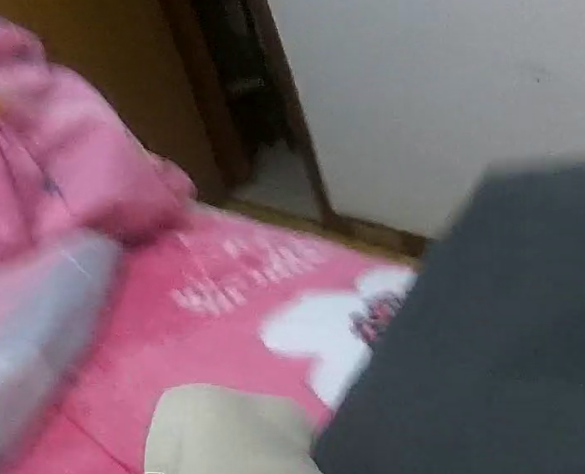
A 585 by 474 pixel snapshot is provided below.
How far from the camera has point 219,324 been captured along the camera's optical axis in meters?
0.534

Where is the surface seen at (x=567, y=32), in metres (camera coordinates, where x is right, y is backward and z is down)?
(0.496, -0.998, -0.375)

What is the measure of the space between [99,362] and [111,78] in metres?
1.745

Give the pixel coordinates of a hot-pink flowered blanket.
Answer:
[199, 345]

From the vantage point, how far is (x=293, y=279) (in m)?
0.581

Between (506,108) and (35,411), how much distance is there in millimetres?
1070

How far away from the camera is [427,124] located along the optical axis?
1.416m

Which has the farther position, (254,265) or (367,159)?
(367,159)

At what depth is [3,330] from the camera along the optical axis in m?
0.483

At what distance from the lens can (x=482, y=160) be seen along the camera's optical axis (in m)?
1.316

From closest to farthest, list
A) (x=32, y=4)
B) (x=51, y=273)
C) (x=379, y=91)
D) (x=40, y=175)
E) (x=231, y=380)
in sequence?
(x=231, y=380), (x=51, y=273), (x=40, y=175), (x=379, y=91), (x=32, y=4)

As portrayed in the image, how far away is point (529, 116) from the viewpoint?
1.160 meters

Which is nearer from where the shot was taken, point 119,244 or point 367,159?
point 119,244

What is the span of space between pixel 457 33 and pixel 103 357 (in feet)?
3.311

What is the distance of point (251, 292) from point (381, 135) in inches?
42.22

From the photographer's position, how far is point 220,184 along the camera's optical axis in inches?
97.00

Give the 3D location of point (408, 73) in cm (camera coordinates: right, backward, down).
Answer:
(27.0, -138.4, -37.8)

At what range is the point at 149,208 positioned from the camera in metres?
0.729
